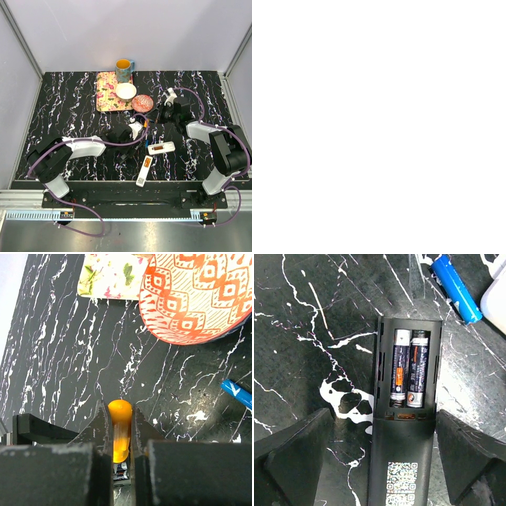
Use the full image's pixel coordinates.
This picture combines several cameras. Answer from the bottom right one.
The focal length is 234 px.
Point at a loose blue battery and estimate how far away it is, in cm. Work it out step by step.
Pixel: (456, 287)
Endpoints: (437, 259), (475, 322)
Span in pixels = sqrt((475 - 437)^2 + (322 - 259)^2) = 74 px
Actual span ≈ 4.2 cm
Depth = focal length * actual span / span in pixels = 234 * 4.2 / 74 = 13.3 cm
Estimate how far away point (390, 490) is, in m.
0.15
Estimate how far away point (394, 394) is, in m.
0.14
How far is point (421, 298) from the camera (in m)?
0.14
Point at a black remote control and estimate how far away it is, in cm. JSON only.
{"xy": [402, 478], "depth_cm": 14.6}
